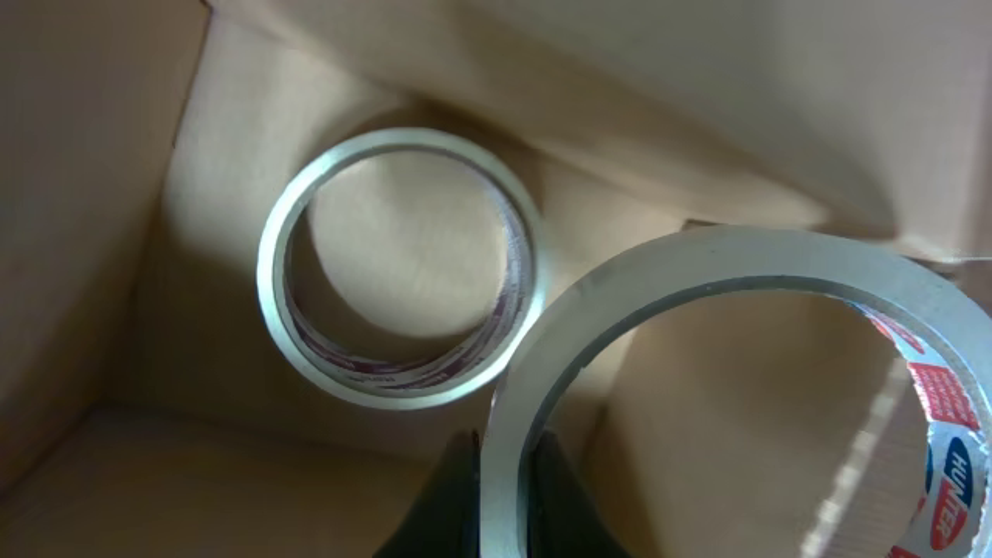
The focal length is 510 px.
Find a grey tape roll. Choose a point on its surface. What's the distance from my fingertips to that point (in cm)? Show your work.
Where the fingertips would meet: pixel (495, 458), depth ≈ 9.5 cm
Grey tape roll: pixel (377, 385), depth ≈ 16.9 cm
Ahead = object depth − fingertip depth = 16.9 − 9.5 = 7.4 cm
Right of the fingertips ≈ -4.0 cm
Down from the fingertips ≈ 0.2 cm
Distance = √(ahead² + right² + down²) = √(7.4² + (-4.0)² + 0.2²) = 8.4 cm
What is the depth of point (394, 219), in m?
0.174
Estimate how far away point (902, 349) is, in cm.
9.6
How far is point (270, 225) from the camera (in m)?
0.141
